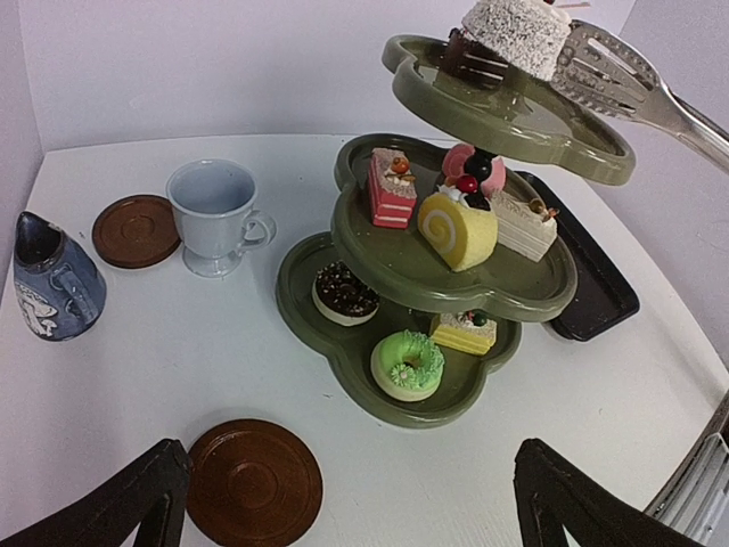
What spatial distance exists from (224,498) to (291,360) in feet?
0.459

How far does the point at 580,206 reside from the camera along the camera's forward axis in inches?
28.43

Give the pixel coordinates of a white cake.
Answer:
[518,29]

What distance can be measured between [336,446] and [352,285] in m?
0.155

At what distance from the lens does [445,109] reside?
0.184m

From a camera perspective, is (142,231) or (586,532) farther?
(142,231)

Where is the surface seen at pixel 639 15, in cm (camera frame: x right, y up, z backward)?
(68.4, 60.2, -61.0)

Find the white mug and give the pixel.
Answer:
[216, 214]

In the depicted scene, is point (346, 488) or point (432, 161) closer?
point (346, 488)

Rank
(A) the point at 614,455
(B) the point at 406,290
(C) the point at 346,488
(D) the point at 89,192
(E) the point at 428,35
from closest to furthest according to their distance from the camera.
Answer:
(B) the point at 406,290
(C) the point at 346,488
(A) the point at 614,455
(D) the point at 89,192
(E) the point at 428,35

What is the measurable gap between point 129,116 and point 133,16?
0.514ft

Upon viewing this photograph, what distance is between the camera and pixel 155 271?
0.369 m

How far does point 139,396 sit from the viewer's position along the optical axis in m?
0.282

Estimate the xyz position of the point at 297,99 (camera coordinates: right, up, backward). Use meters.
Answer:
(-0.090, 0.272, -0.585)

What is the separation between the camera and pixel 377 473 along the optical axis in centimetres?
29.3

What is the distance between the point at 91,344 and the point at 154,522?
0.290 metres

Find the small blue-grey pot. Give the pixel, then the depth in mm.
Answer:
(51, 285), 252 mm

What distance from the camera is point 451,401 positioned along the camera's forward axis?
347 millimetres

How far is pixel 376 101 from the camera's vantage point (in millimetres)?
645

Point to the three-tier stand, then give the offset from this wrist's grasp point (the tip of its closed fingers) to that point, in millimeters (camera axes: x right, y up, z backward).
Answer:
(387,256), offset (25, 60, -181)

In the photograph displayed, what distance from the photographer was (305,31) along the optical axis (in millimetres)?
498
